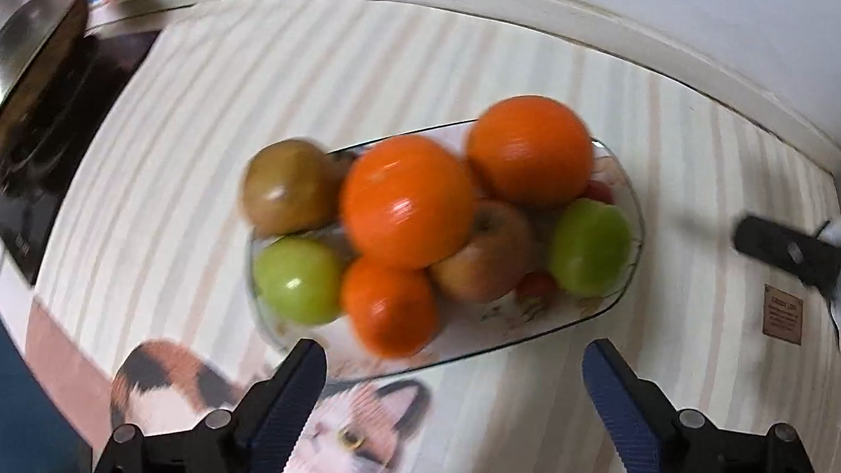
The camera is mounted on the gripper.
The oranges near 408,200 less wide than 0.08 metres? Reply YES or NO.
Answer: YES
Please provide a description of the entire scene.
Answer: An oval plate piled with oranges and other red, green and brownish fruit rests on a pale striped cloth that also bears a picture of a cat. Two dark gripper fingers extend into view from the bottom edge. A dark pan is partly visible in the upper left corner, and a black object lies toward the right side.
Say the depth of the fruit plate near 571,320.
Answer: 0.219 metres
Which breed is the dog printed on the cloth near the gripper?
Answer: The animal printed on the cloth is a cat, not a dog.
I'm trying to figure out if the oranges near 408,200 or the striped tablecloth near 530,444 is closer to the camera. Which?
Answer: The oranges
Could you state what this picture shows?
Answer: The picture shows a plate of assorted fruit on a striped, cat-decorated cloth, viewed from above with two dark gripper fingers in the foreground.
